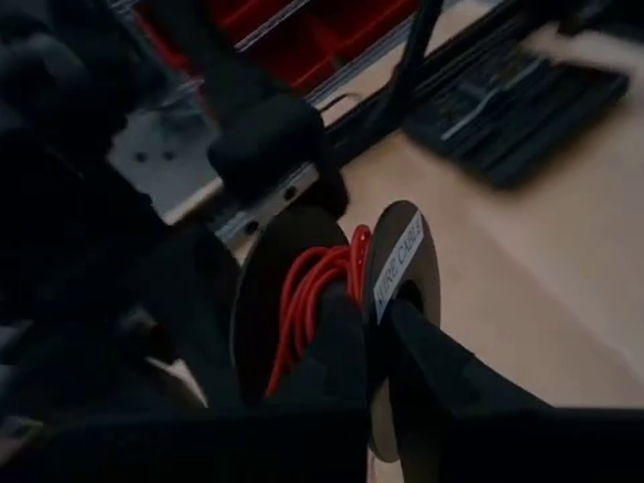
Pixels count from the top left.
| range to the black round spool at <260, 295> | 12.5 cm |
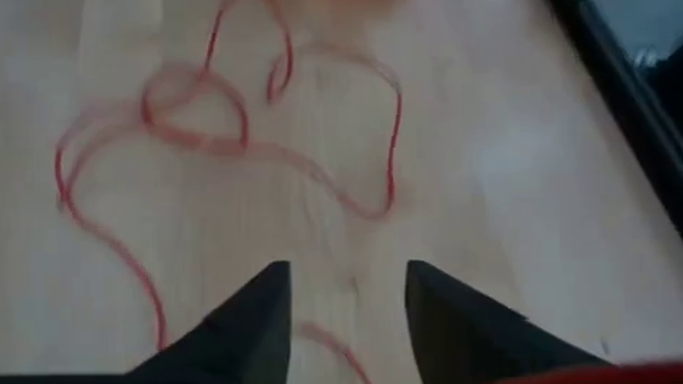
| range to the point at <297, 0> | 30.8 cm |
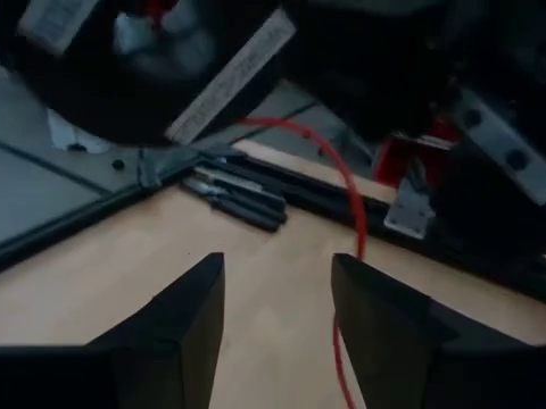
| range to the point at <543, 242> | 11.4 cm |
